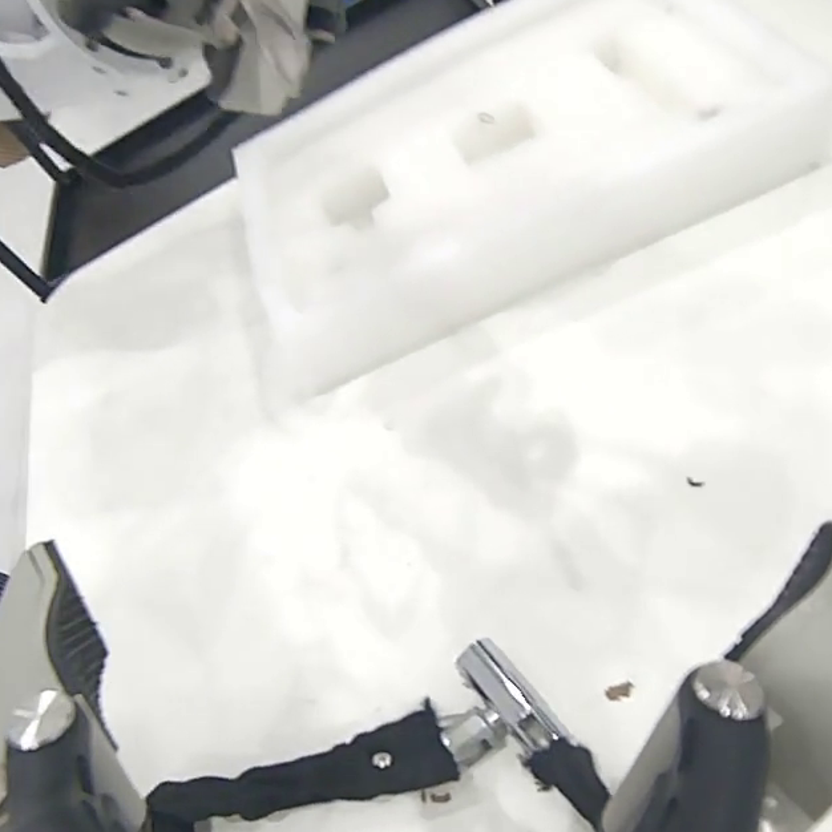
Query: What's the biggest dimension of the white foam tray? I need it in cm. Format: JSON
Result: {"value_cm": 31.0}
